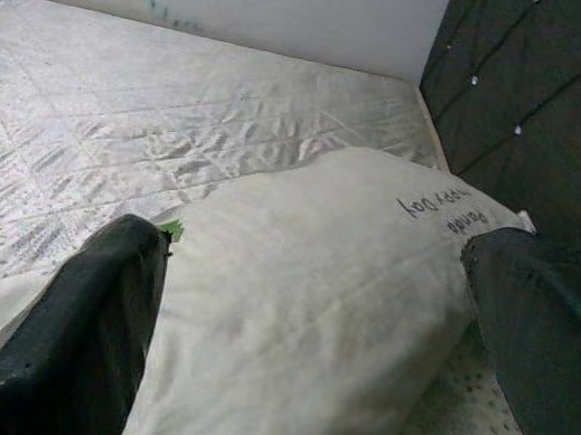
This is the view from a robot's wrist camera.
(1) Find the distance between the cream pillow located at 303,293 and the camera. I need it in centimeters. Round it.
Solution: approx. 40 centimeters
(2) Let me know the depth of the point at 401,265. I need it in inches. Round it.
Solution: approx. 18 inches
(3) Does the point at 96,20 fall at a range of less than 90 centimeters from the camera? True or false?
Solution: false
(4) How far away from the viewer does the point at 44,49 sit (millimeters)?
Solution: approx. 1068 millimeters
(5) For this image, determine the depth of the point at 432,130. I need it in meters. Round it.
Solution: approx. 1.10 meters
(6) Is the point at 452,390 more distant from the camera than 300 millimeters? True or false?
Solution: true
